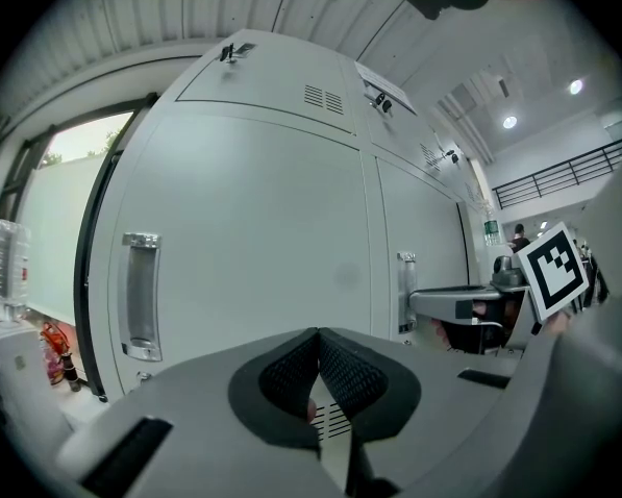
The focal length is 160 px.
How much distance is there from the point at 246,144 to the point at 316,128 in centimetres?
9.4

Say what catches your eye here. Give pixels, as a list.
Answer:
- handle (142, 297)

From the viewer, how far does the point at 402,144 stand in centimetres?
24.9

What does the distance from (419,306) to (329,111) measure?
11.63 inches

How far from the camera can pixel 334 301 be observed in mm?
146

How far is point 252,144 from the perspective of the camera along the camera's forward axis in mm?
142

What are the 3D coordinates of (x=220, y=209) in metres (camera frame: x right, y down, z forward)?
(-0.077, -0.034, 0.123)

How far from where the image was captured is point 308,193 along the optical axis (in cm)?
15.5

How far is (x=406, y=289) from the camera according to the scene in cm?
18.4

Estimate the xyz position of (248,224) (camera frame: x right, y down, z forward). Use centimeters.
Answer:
(-5.4, -2.1, 12.9)

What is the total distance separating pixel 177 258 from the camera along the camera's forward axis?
0.343 ft

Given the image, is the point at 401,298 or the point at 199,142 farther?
the point at 401,298

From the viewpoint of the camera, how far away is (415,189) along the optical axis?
0.759 feet

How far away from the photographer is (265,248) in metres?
0.13

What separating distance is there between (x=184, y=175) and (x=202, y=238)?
0.209 ft

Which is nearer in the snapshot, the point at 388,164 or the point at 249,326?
the point at 249,326

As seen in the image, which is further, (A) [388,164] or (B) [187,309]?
(A) [388,164]

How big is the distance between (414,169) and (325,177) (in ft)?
0.67
